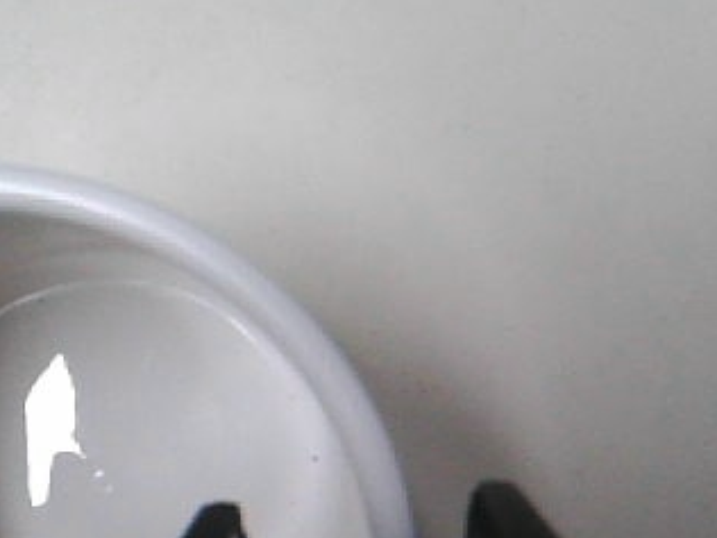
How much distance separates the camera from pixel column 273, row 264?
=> 0.202 m
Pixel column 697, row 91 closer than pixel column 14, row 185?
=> no
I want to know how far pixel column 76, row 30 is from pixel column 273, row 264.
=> 0.055 m
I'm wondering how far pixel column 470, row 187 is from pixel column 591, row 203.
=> 0.022 m
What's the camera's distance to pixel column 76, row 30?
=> 0.202 m
